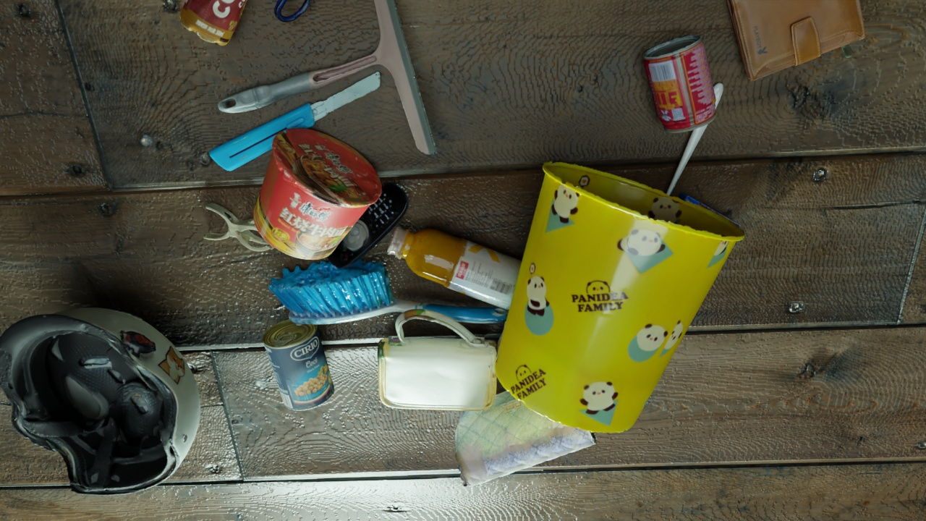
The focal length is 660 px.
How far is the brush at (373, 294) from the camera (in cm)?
88.9
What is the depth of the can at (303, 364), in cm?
93.3
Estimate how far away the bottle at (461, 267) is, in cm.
86.4
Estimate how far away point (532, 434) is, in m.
0.898
